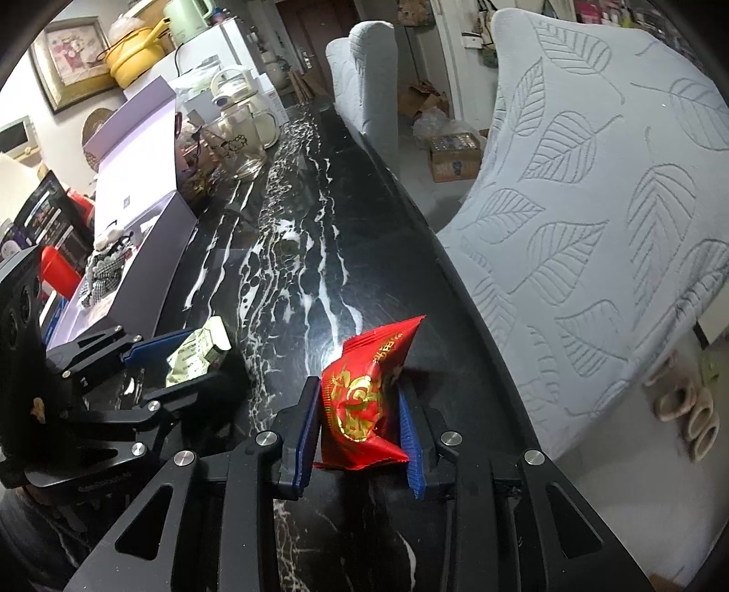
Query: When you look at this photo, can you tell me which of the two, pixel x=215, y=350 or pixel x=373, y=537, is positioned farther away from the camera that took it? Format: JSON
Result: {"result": "pixel x=215, y=350"}
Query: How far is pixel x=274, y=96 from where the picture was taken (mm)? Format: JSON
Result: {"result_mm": 515}
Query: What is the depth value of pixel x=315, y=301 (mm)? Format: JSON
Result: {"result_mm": 184}
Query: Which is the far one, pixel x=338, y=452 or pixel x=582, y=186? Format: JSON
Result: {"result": "pixel x=582, y=186"}
